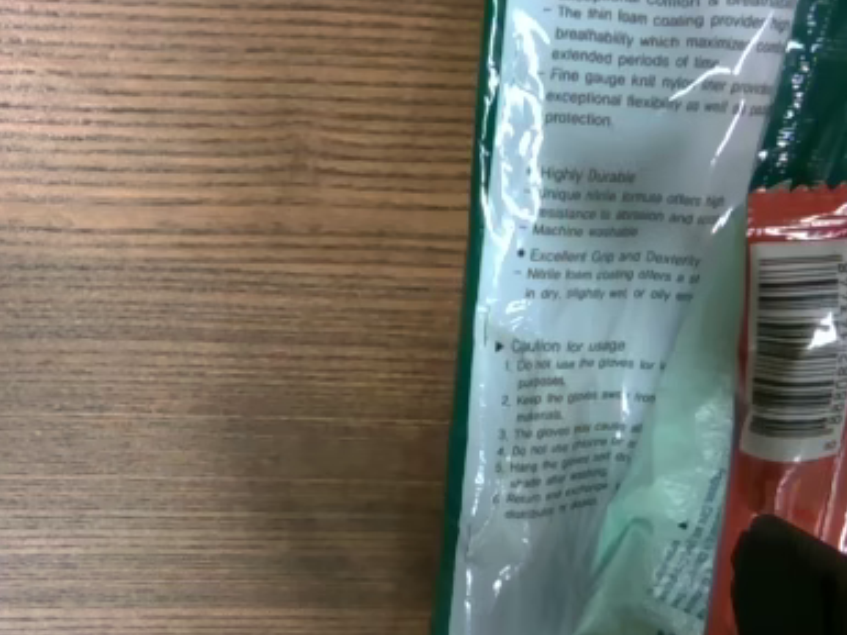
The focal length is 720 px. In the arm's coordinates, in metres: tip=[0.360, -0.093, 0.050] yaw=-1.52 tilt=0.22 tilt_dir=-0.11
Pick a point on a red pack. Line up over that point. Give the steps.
Red pack: pixel (837, 288)
Going straight down, the gripper lands at: (350, 400)
Error right in the image ≈ 0.066 m
Error up in the image ≈ 0.036 m
Image right, in the arm's axes = (cos(yaw), sin(yaw)) = (cos(-1.52), sin(-1.52)) = (0.051, -0.999)
Image up, in the arm's axes = (-sin(yaw), cos(yaw)) = (0.999, 0.051)
Move = error right × image right + error up × image up = 0.066 × (0.051, -0.999) + 0.036 × (0.999, 0.051) = (0.039, -0.064) m
Goal = tip + move = (0.360, -0.093) + (0.039, -0.064) = (0.399, -0.157) m
Length of the move = √(0.039² + (-0.064)²) = 0.075 m
Lined up before the move (within 0.02 m)? 0.075 ≥ 0.02, so no
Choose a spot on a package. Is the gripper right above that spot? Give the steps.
Package: pixel (636, 36)
Going straight down, the gripper lands at: (350, 400)
Error right in the image ≈ 0.049 m
Error up in the image ≈ 0.073 m
Image right, in the arm's axes = (cos(yaw), sin(yaw)) = (cos(-1.52), sin(-1.52)) = (0.051, -0.999)
Image up, in the arm's axes = (-sin(yaw), cos(yaw)) = (0.999, 0.051)
Move = error right × image right + error up × image up = 0.049 × (0.051, -0.999) + 0.073 × (0.999, 0.051) = (0.075, -0.045) m
Goal = tip + move = (0.360, -0.093) + (0.075, -0.045) = (0.435, -0.138) m
Length of the move = √(0.075² + (-0.045)²) = 0.087 m
Lined up (within 0.02 m)? 0.087 ≥ 0.02, so no
